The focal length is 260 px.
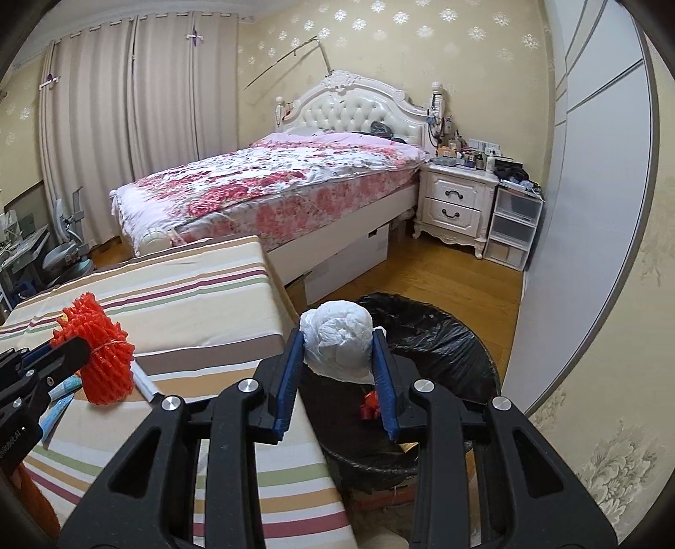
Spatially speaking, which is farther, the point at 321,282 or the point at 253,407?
the point at 321,282

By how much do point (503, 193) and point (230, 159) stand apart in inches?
71.81

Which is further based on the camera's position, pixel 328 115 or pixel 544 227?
pixel 328 115

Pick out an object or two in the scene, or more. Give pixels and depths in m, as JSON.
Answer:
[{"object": "white plastic wad", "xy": [338, 342], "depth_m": 0.109}, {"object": "black-lined bin", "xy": [443, 338], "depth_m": 0.357}]

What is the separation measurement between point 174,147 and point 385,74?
2318mm

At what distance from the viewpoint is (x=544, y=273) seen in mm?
812

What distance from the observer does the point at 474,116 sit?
5.012 feet

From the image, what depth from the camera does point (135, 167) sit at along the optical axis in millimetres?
1944

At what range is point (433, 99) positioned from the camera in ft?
5.169

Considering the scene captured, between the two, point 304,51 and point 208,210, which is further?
point 304,51

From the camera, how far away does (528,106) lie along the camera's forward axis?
121.1 centimetres

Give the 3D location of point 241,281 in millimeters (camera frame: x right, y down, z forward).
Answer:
(-129, 12, 332)

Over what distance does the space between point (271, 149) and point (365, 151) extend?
0.929m

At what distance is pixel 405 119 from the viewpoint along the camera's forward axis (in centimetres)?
181.7

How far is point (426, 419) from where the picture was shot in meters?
0.064

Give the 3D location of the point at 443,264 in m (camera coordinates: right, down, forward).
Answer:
(0.671, -0.049, 1.558)

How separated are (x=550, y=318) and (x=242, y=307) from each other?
2.519 feet

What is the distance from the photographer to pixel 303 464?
0.481 feet
